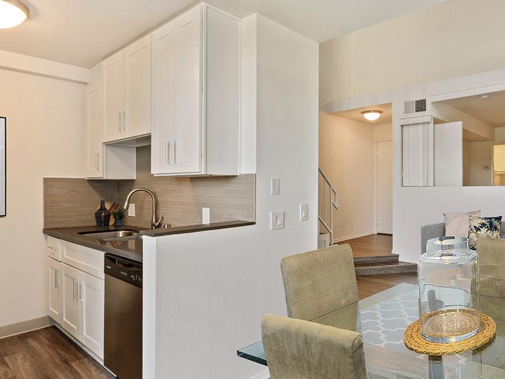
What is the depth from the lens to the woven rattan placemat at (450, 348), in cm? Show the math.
Opposite edges: (403, 340), (496, 331)
Physical span across the view ≈ 34.8 cm
Span in the image = √((496 - 403)² + (340 - 331)²) = 93 px
Focal length ≈ 380 px
Depth = focal length · physical span / span in the image = 380 · 34.8 / 93 = 142.2 cm
